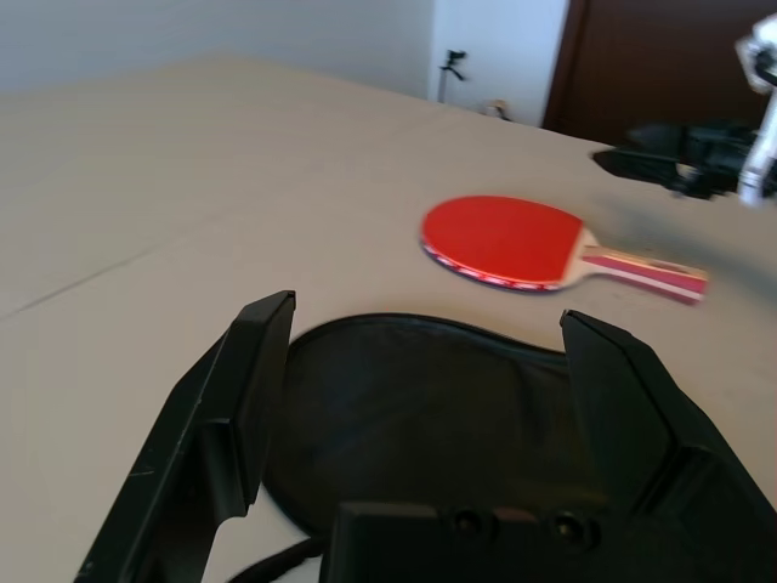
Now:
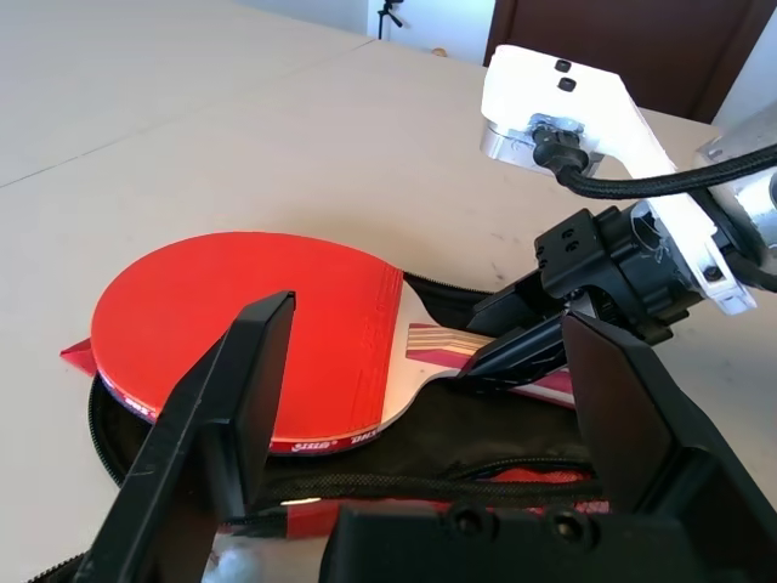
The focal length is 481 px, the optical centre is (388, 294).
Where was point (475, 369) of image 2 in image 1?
moved
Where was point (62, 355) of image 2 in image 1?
hidden
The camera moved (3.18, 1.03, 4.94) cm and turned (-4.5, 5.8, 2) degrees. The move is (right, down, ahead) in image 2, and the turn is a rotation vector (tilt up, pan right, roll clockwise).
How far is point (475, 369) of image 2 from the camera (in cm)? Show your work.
Same point in image 1: it moved, so can't triangulate
Depth ≈ 24.0 cm
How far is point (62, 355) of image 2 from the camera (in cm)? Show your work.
Same point in image 1: hidden, so can't triangulate
Depth ≈ 25.7 cm
